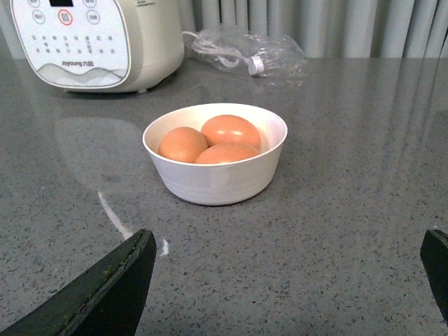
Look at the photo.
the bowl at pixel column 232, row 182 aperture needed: 3.8 inches
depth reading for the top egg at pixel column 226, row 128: 11.5 inches
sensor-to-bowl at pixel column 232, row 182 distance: 9.3 inches
